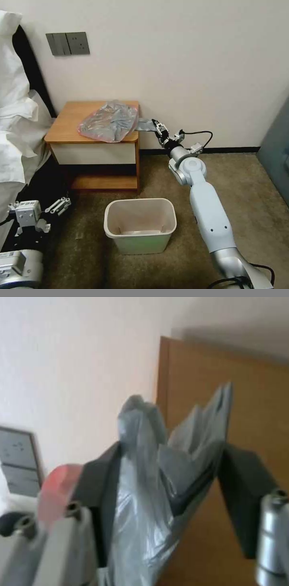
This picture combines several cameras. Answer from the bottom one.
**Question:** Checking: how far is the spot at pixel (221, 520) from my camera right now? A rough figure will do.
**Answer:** 7 inches

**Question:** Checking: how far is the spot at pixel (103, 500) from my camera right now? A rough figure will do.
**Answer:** 4 inches

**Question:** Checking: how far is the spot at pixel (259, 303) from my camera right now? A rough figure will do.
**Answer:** 12 inches

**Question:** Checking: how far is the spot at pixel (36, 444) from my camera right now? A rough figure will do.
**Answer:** 20 inches

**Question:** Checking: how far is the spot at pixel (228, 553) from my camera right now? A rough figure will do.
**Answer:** 7 inches

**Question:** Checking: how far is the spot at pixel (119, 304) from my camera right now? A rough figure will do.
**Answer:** 13 inches

